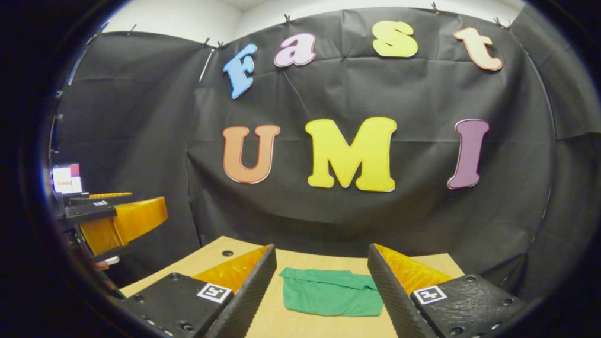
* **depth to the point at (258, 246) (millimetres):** 817
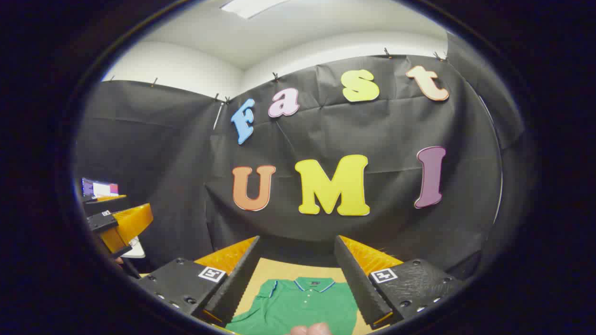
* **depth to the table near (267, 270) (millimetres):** 589
